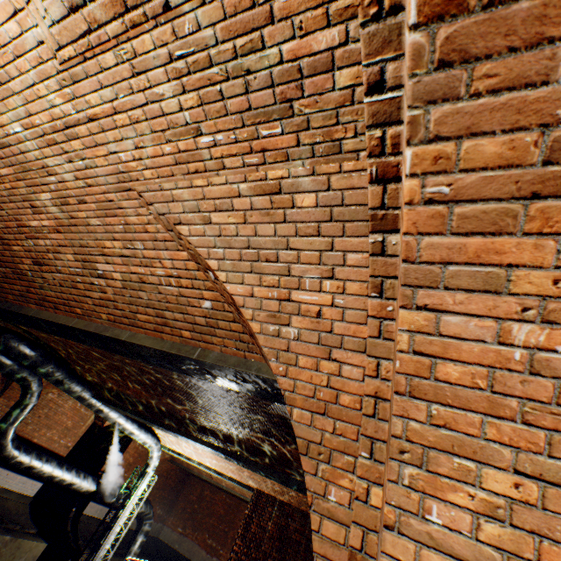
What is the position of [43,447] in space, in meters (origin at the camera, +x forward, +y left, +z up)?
(12.41, 10.49, -7.39)

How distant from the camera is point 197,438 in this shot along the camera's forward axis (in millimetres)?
7637

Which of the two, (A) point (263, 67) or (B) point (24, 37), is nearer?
(A) point (263, 67)

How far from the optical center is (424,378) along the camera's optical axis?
3.14 ft

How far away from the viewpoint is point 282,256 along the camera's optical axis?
195 cm

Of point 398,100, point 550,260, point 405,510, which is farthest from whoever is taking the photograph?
point 405,510

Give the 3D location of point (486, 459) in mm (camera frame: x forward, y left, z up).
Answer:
(904, -662, -578)

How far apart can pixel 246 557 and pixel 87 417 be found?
32.9 ft

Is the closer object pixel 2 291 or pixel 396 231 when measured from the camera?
pixel 396 231

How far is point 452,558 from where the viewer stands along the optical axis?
0.92m

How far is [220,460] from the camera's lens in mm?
10930

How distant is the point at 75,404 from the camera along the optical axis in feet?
44.2

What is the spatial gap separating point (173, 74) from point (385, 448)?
2235mm

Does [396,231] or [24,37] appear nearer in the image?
[396,231]

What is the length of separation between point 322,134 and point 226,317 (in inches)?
74.4

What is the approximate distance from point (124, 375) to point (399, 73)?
8.69 metres

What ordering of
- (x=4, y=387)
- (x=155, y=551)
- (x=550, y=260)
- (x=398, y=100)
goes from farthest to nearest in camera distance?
(x=155, y=551) → (x=4, y=387) → (x=398, y=100) → (x=550, y=260)

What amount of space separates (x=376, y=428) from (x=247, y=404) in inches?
168

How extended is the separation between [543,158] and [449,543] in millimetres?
1187

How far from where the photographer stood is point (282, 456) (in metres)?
6.13

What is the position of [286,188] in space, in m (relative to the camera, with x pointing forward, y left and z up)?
(1.74, -0.04, 0.57)

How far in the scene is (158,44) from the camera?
149 cm

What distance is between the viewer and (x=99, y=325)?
410 centimetres
